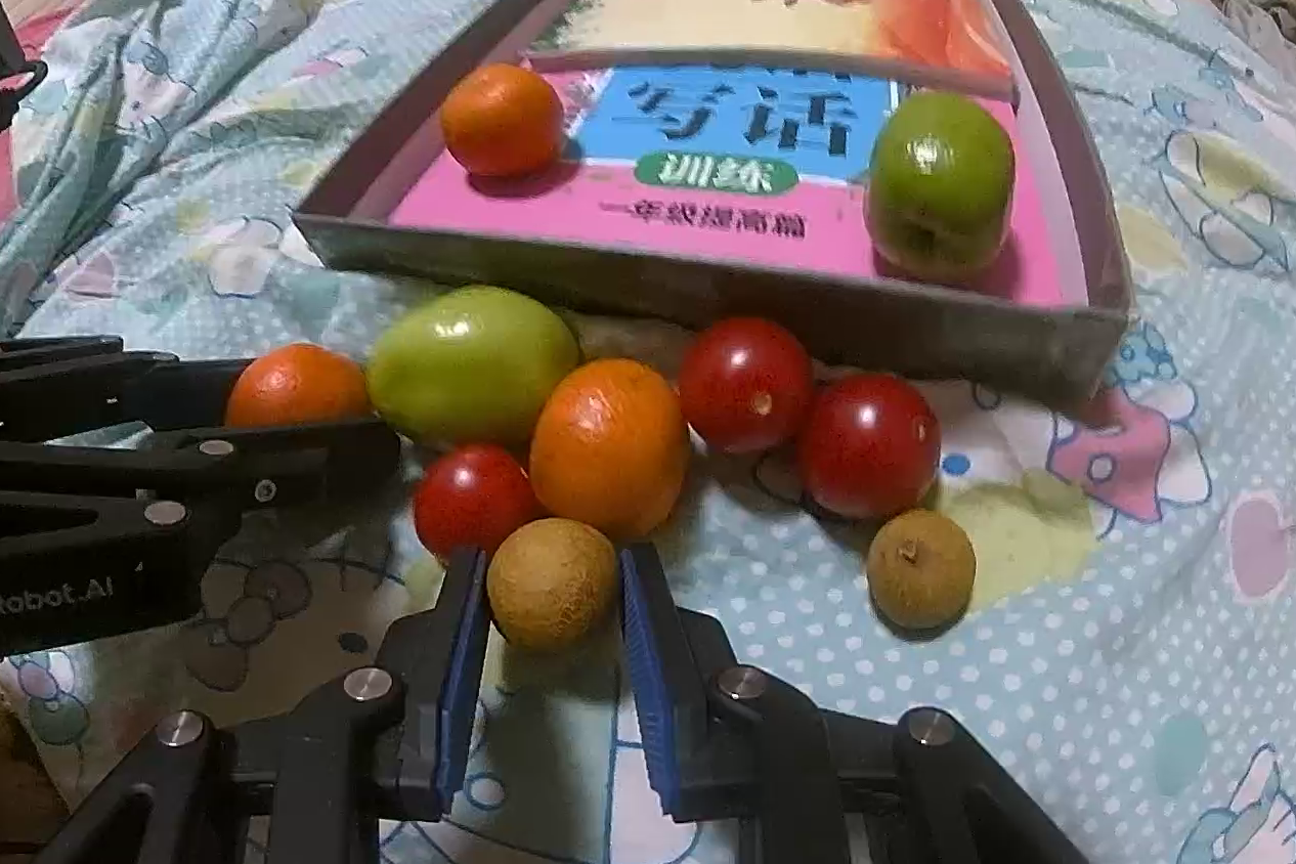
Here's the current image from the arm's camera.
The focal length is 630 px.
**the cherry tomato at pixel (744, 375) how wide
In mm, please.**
That'd be about 27 mm.

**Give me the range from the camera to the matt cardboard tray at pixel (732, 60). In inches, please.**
I'd estimate 8.4 in.

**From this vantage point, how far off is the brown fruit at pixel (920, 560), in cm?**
The camera is 10.4 cm from the brown fruit at pixel (920, 560).

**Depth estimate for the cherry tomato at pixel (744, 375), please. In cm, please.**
Approximately 11.8 cm.

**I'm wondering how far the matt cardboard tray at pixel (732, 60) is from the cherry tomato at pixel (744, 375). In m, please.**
It comes to 0.164 m.

